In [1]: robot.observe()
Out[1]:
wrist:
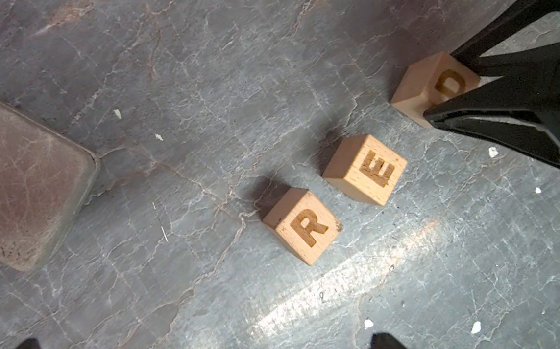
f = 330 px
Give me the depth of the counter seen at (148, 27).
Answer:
19.6 centimeters
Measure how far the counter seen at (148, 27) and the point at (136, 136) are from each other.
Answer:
6.6 centimeters
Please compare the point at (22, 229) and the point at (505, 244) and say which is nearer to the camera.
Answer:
the point at (22, 229)
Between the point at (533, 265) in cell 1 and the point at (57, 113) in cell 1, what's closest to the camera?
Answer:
the point at (57, 113) in cell 1
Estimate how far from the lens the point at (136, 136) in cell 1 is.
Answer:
19.5 centimeters
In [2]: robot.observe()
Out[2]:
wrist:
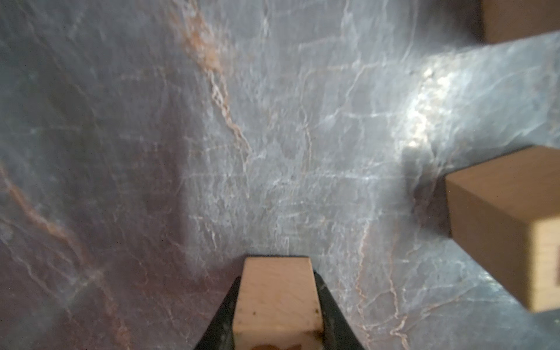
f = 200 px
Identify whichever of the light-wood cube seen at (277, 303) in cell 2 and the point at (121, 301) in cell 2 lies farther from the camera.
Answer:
the point at (121, 301) in cell 2
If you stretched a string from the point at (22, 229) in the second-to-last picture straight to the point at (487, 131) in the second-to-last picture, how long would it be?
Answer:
25.9 centimeters
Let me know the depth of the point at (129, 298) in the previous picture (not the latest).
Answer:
19.5 centimeters
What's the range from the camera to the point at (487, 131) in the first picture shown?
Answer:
21.6 centimeters
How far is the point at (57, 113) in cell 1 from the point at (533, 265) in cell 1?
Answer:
34.6 centimeters
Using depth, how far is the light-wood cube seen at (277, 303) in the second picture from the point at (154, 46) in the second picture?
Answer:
9.6 centimeters
